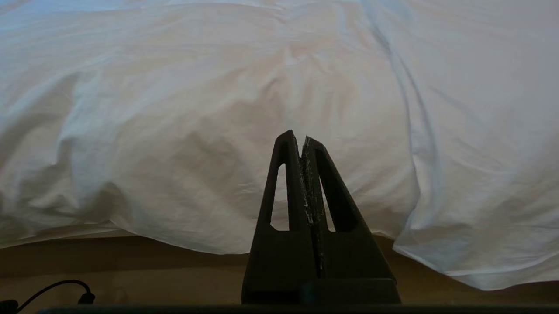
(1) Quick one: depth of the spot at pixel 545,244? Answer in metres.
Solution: 0.369 m
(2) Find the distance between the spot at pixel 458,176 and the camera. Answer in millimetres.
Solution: 352 mm
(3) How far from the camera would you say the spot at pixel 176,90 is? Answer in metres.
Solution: 0.377 m
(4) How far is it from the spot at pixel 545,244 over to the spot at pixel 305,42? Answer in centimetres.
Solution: 44.7 cm
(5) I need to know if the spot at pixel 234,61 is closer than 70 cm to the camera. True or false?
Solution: true
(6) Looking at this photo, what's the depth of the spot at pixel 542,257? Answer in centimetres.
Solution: 37.6 cm
